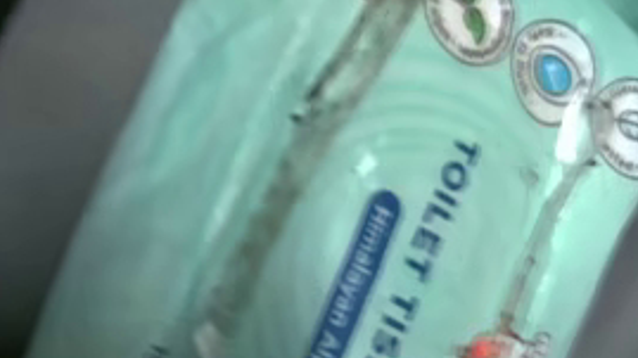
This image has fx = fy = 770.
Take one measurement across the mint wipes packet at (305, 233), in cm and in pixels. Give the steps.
Real size ≈ 6.5 cm
Edge pixels: (117, 152), (569, 348)
Apparent size = √((569 − 117)² + (348 − 152)²) = 493 px
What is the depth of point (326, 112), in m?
0.088
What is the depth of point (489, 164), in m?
0.094
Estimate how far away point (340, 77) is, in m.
0.089
